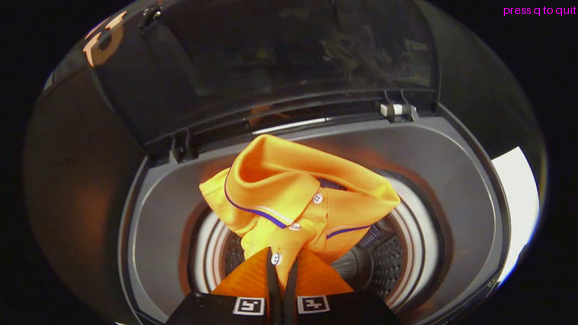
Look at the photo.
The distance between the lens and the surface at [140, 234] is 12.4 centimeters.
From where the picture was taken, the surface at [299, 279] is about 8.4 centimeters away.
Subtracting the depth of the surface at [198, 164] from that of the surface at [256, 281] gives -10.4 centimeters.
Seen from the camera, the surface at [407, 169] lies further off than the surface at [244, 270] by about 10.0 centimeters.
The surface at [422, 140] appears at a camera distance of 16.1 centimeters.
